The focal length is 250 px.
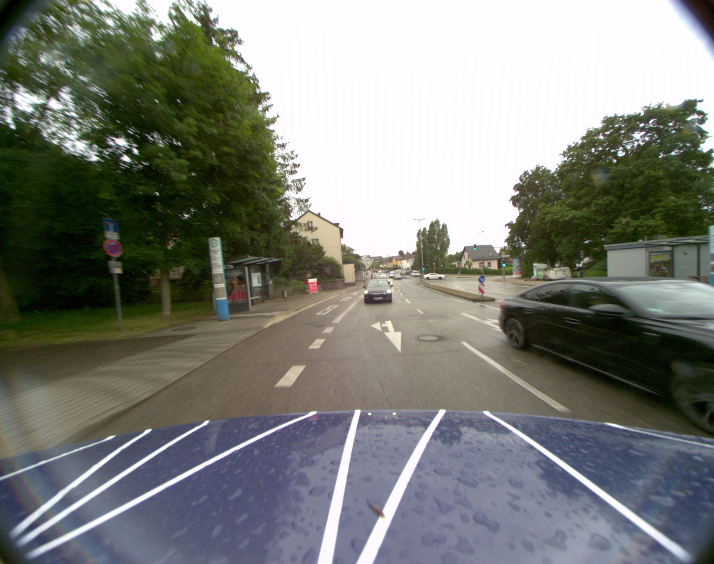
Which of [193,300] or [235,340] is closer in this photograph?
[235,340]

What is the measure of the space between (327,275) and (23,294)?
83.6 ft

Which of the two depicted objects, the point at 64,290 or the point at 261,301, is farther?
the point at 261,301

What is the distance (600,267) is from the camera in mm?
26263

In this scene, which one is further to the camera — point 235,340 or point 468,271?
point 468,271

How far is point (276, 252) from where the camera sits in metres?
18.7

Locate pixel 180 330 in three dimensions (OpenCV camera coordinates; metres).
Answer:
(-6.67, 1.71, 9.39)

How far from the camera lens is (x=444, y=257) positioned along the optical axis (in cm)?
7613

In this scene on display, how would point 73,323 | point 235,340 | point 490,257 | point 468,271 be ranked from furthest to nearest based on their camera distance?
point 490,257, point 468,271, point 73,323, point 235,340

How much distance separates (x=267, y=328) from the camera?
896cm

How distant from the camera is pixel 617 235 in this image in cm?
2371

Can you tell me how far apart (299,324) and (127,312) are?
10.1 metres

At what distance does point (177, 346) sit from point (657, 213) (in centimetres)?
3789

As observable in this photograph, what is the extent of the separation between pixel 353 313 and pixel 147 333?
26.1 ft

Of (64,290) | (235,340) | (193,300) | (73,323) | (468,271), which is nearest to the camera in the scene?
(235,340)

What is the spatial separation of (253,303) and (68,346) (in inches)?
352

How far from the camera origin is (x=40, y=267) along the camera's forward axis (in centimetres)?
1115

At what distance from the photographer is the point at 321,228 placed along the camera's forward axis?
3899 cm

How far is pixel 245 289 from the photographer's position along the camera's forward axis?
12901mm

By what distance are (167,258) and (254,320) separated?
413 cm

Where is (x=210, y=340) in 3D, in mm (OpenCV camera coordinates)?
(-4579, 1711, 7735)

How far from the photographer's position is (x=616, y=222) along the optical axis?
25.4 metres

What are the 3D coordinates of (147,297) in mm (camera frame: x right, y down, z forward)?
(-14614, 881, 17396)
